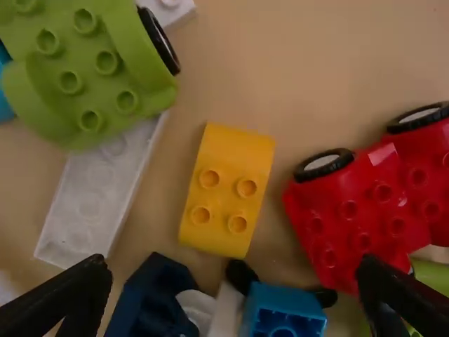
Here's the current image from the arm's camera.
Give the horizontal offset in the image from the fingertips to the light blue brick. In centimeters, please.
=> 2.2cm to the right
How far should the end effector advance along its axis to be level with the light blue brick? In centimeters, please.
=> 0.6cm
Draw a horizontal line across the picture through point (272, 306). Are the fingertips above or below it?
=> Above
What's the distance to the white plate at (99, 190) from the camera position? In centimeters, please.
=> 12.7cm
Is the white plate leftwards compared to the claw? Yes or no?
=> Yes
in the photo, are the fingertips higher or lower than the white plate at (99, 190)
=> Lower
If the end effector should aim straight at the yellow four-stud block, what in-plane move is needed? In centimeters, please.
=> 0.1cm to the left, 1.3cm up
